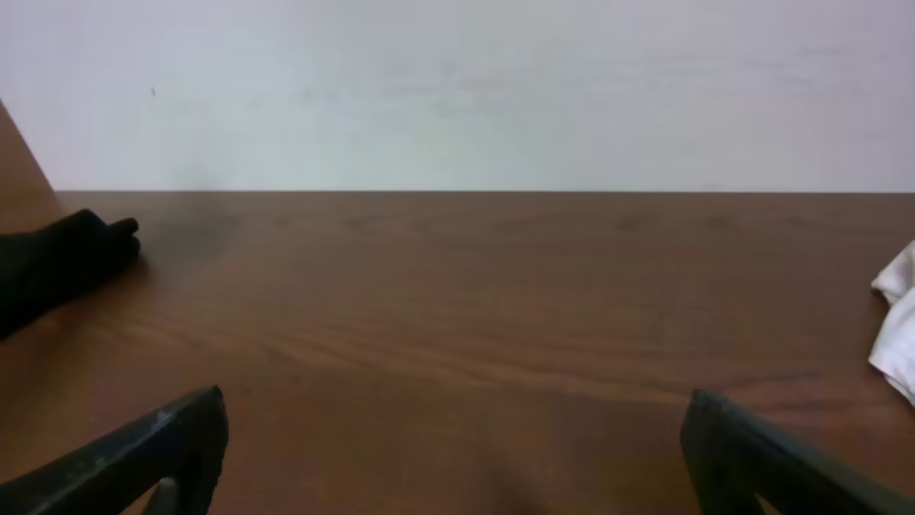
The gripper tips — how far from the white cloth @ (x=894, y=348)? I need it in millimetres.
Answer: around 338 millimetres
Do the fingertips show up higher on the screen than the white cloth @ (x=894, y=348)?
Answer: no
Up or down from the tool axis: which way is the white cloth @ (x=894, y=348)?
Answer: down
